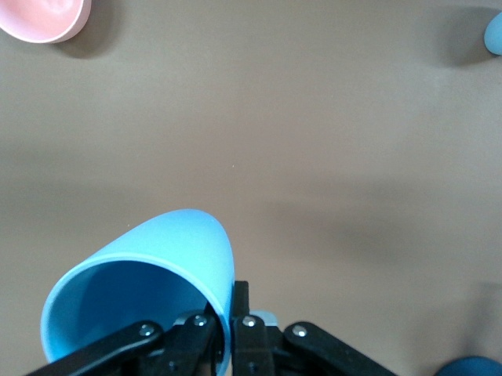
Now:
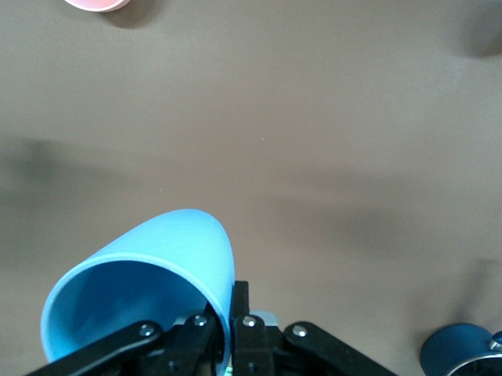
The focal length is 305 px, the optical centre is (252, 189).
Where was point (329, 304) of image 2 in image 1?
hidden
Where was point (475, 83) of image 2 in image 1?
[457, 94]
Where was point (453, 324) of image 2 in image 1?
[463, 358]
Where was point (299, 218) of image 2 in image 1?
[280, 249]
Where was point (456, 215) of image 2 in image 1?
[451, 236]
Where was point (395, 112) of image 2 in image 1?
[374, 129]
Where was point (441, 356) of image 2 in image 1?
out of view
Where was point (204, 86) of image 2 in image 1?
[167, 114]
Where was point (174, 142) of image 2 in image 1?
[139, 175]
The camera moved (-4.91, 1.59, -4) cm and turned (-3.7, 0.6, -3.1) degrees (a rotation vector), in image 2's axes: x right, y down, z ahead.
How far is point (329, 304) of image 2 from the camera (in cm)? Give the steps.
Match in image 1: hidden, so can't triangulate
Depth by eye: about 60.9 cm
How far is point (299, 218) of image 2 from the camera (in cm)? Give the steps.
Match in image 1: (280, 249)
Lens distortion: small
With the camera's turn undone = (280, 249) rotated by (3.7, -0.6, 3.1) degrees = (274, 230)
Parallax in x = 274 - 299 = -25 px
Pixels from centre = 274 - 252 = 22 px
Depth = (focal length * move right - pixels from centre * move ahead) / parallax = (305 * (-4.91) - 22 * (-4)) / (-25) = (-1497.55 - (-88)) / (-25) = -1409.55 / (-25) = 56.4 cm
